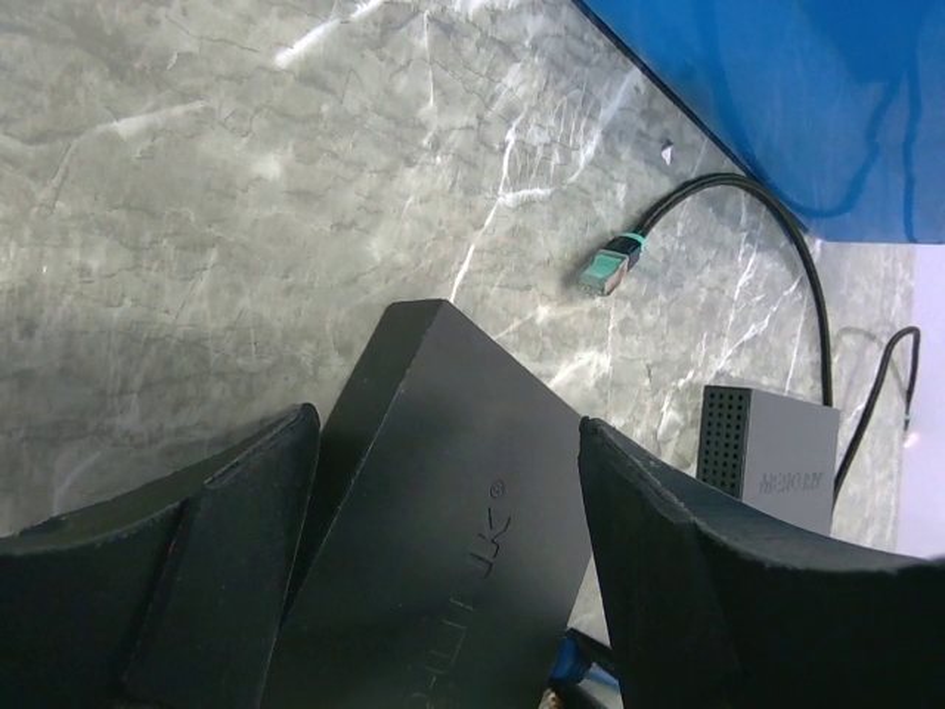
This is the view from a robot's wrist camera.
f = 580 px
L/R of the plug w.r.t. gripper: right
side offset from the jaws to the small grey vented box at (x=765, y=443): 16.3 centimeters to the right
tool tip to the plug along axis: 9.0 centimeters
